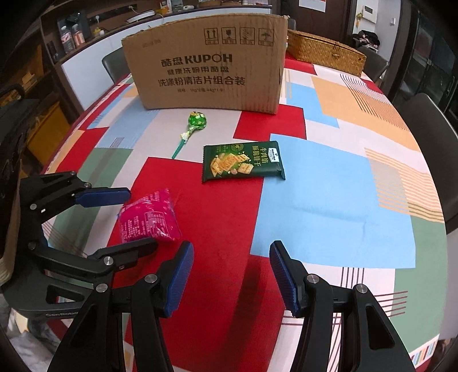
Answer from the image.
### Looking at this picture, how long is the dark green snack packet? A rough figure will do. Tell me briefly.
The physical length of the dark green snack packet comes to roughly 8 centimetres.

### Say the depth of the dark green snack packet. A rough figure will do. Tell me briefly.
The dark green snack packet has a depth from the camera of 18 centimetres.

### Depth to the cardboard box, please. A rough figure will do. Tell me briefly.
In camera coordinates, the cardboard box has a depth of 17 centimetres.

